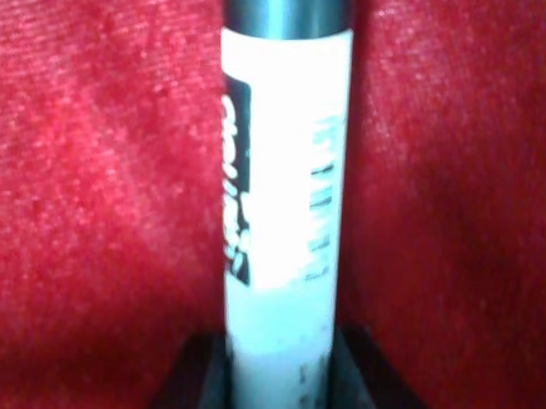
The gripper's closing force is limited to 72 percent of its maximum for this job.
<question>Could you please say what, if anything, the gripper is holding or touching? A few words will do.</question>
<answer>a white marker with a dark end</answer>
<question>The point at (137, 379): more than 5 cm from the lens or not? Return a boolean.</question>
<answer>True</answer>
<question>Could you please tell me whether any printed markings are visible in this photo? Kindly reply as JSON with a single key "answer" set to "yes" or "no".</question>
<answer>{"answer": "yes"}</answer>
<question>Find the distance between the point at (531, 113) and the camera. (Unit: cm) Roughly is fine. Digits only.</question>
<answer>10</answer>
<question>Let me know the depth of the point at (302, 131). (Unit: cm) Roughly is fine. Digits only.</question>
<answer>9</answer>
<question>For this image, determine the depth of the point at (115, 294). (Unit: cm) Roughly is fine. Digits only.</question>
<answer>11</answer>
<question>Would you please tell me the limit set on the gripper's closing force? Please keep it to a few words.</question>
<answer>72 percent of maximum</answer>
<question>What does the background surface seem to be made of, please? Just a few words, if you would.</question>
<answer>soft, velvety fabric</answer>
